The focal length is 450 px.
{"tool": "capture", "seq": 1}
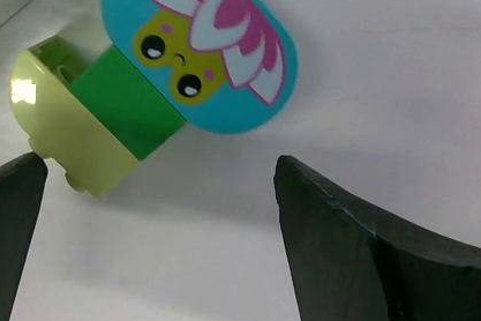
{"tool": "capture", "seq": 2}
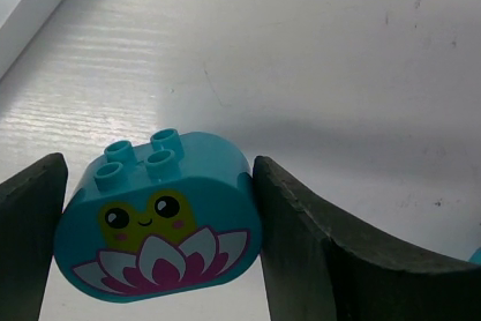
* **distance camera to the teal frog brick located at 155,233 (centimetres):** 12.6
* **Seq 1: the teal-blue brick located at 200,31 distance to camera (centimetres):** 12.4
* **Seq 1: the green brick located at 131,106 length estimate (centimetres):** 3.1
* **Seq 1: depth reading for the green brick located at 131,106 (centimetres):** 13.3
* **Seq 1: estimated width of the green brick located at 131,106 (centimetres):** 1.8
